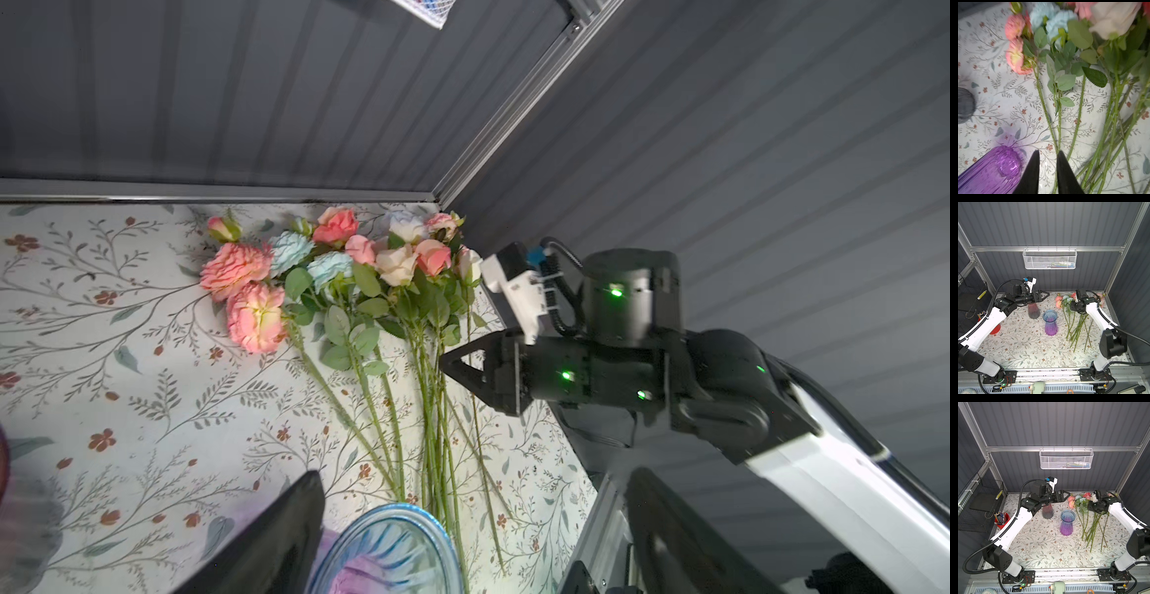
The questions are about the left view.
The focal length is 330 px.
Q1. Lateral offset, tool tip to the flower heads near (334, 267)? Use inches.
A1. left by 7.5

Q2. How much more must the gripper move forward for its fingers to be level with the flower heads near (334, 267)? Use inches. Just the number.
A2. 14.5

